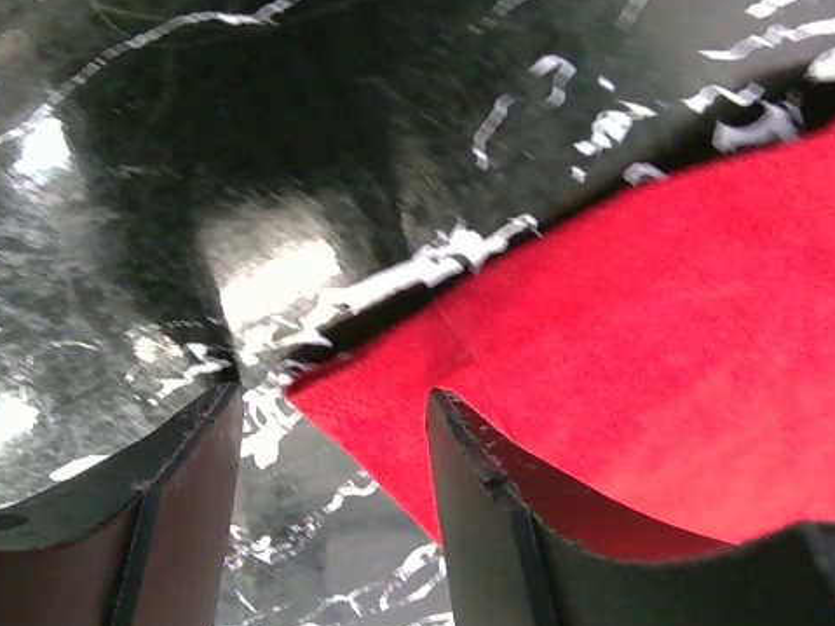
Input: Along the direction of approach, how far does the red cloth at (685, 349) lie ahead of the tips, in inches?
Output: 0.9 in
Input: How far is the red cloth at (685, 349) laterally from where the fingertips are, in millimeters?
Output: right 87 mm
